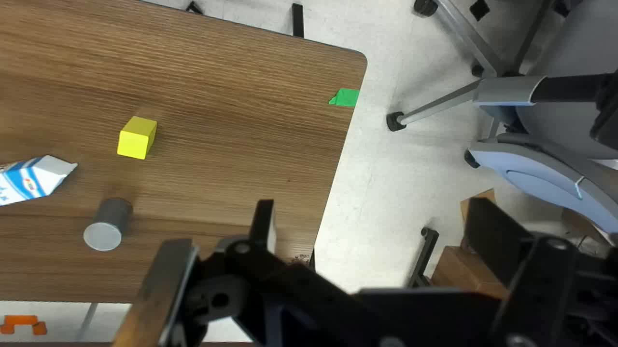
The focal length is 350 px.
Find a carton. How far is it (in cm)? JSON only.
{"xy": [31, 180], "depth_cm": 40.8}
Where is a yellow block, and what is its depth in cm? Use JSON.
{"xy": [137, 138], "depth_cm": 38.6}
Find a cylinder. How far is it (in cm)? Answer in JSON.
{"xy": [106, 225], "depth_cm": 42.9}
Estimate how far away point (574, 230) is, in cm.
165.1
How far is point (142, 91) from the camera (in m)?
0.430
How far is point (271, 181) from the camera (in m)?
0.514
